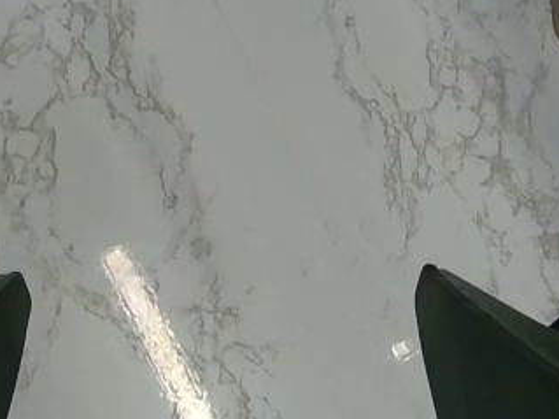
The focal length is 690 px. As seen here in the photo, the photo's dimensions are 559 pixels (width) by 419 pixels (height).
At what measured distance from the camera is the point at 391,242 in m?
0.44

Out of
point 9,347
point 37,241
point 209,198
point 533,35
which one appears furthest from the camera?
point 533,35

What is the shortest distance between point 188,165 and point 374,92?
0.14m

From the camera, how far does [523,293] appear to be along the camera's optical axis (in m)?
0.49

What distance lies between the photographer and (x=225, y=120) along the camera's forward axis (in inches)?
15.60

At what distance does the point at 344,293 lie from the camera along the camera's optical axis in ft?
1.38

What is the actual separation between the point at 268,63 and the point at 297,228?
3.97 inches

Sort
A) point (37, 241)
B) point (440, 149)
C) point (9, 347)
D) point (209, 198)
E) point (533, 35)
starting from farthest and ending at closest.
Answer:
point (533, 35) > point (440, 149) > point (209, 198) > point (37, 241) > point (9, 347)

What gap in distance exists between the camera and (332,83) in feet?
1.43

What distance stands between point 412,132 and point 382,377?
0.16 meters

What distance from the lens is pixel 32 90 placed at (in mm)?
345

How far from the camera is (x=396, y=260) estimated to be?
0.44m

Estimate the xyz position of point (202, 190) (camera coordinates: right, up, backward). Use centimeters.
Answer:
(-4.4, 1.1, -38.4)

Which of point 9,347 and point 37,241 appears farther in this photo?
point 37,241

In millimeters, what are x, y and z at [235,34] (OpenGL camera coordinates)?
(-26, 104, -407)

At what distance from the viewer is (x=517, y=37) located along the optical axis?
52.2 centimetres

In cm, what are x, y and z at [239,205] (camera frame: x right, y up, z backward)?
(-2.4, 0.2, -39.4)

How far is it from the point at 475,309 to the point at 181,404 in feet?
0.90

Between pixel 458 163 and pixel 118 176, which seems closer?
pixel 118 176

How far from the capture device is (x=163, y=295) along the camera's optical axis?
36.6 centimetres

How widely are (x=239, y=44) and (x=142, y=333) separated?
177 millimetres

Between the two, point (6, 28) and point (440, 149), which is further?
point (440, 149)

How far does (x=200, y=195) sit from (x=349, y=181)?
0.10m
